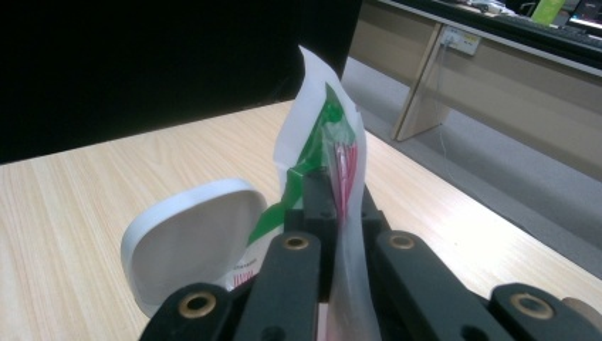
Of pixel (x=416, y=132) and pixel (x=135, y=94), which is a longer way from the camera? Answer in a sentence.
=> That's pixel (x=416, y=132).
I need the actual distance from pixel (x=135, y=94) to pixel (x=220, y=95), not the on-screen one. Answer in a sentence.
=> That's roughly 1.0ft.
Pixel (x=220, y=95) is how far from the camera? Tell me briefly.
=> Roughly 3.6ft from the viewpoint.
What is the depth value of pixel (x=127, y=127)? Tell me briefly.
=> Roughly 3.0ft.
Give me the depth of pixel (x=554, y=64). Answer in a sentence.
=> I'd estimate 4.0ft.
